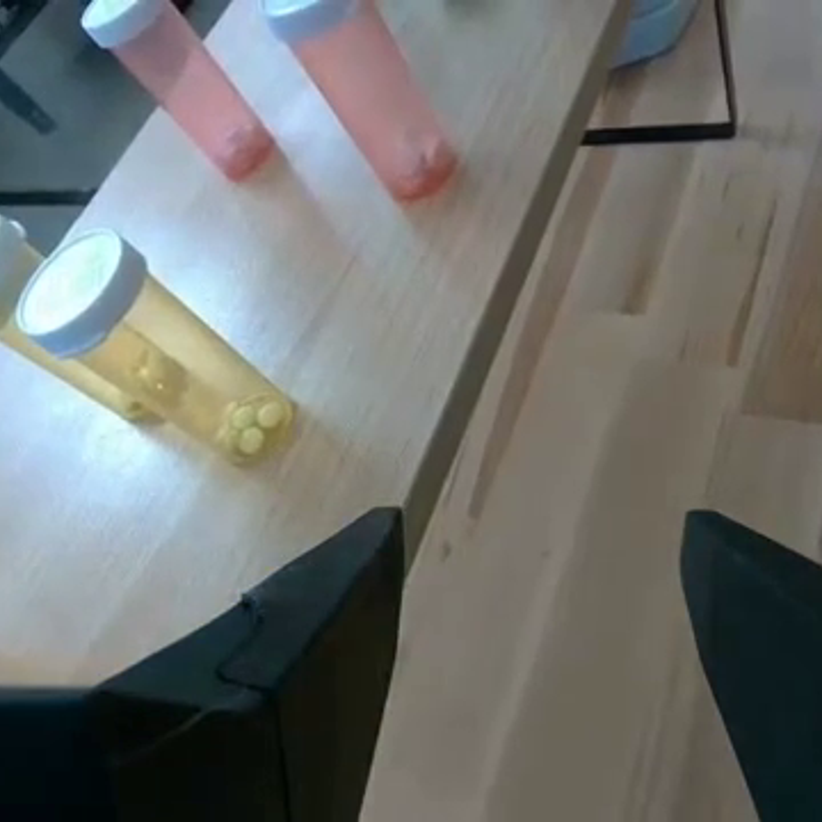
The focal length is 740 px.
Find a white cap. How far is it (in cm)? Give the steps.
Location: (81, 295)
Opposite edges: (37, 341), (126, 243)
Size in the image = sqrt((126 - 37)^2 + (341 - 243)^2) = 132 px
Physical size ≈ 2.5 cm
Depth = focal length * physical size / size in the image = 740 * 2.5 / 132 = 14.0 cm
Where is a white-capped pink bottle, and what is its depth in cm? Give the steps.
Location: (238, 144)
Opposite edges: (158, 99), (207, 51)
Size in the image = sqrt((207 - 158)^2 + (99 - 51)^2) = 69 px
Physical size ≈ 2.2 cm
Depth = focal length * physical size / size in the image = 740 * 2.2 / 69 = 23.6 cm
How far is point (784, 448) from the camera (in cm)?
28.5
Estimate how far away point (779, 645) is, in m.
0.079
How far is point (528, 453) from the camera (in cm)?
32.8
